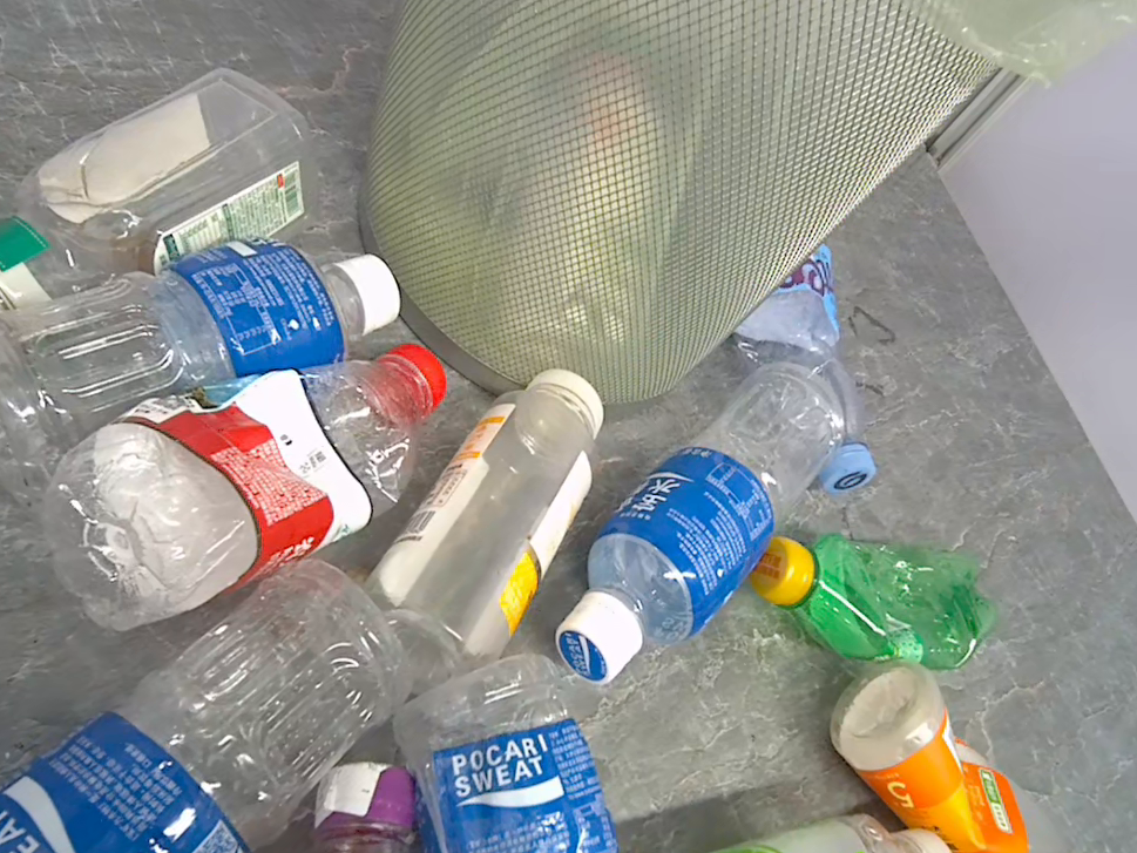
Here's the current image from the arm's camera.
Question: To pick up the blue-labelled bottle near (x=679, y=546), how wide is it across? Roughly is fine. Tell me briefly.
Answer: 6 cm wide.

